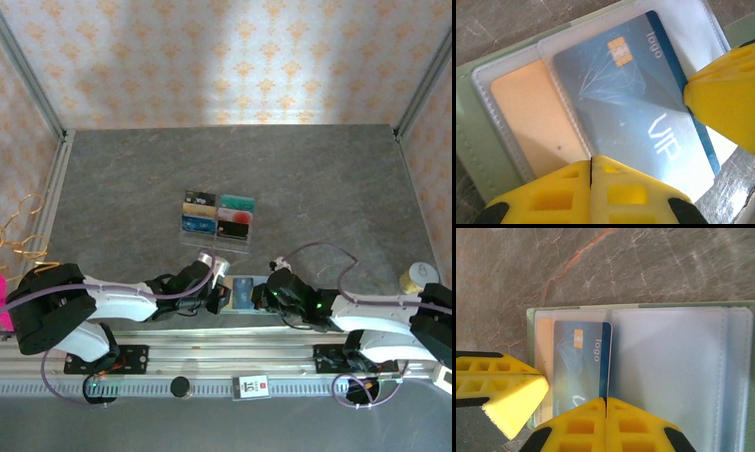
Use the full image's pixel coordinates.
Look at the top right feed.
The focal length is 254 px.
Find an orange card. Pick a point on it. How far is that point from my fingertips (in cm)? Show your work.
Where the fingertips would meet: at (595, 171), depth ~ 9.4 cm
Orange card: at (527, 115), depth ~ 8.8 cm
Forward = object depth - fingertip depth = 8.8 - 9.4 = -0.6 cm
Right of the fingertips ~ -2.3 cm
Down from the fingertips ~ -2.1 cm
Total distance = sqrt(forward**2 + right**2 + down**2) = sqrt((-0.6)**2 + (-2.3)**2 + (-2.1)**2) = 3.2 cm
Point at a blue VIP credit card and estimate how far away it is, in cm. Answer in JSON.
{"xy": [637, 96], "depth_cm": 10.6}
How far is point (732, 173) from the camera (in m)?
0.150
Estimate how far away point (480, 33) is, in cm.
9.6
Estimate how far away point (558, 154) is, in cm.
9.1
